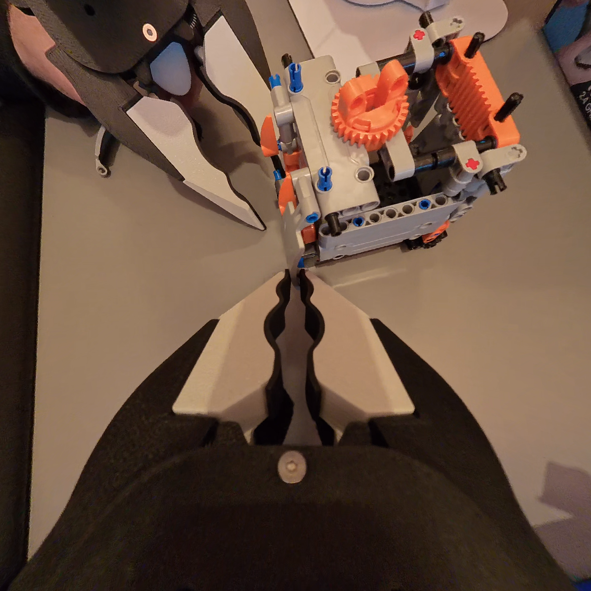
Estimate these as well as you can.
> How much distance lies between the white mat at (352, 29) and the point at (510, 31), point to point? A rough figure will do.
About 5 in.
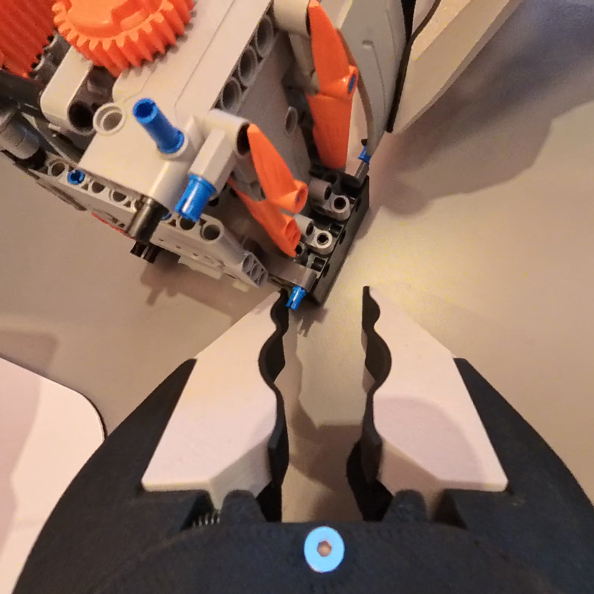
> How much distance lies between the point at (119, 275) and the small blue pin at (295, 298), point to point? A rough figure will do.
About 4 in.
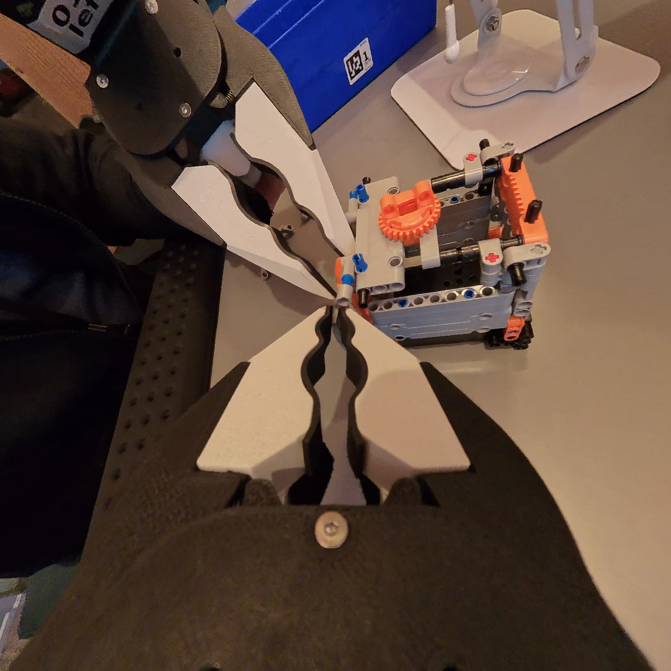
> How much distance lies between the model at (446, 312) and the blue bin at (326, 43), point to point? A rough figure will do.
About 15 in.
